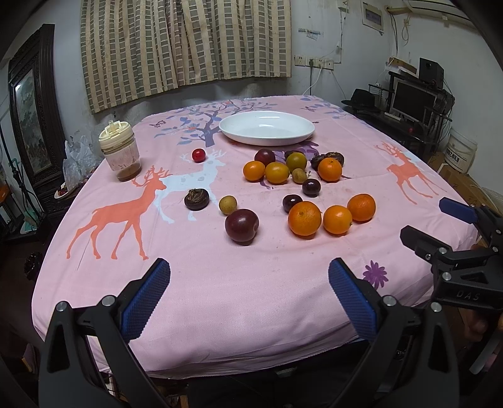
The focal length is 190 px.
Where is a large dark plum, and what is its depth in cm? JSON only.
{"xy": [241, 227], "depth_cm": 22.0}
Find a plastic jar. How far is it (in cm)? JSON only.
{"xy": [119, 151], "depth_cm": 32.2}
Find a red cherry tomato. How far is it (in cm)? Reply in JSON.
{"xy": [199, 154], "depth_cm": 39.2}
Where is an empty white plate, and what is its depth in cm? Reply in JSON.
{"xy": [266, 128], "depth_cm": 52.8}
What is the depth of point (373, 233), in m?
0.219
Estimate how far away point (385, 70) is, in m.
1.031
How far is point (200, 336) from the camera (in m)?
0.144
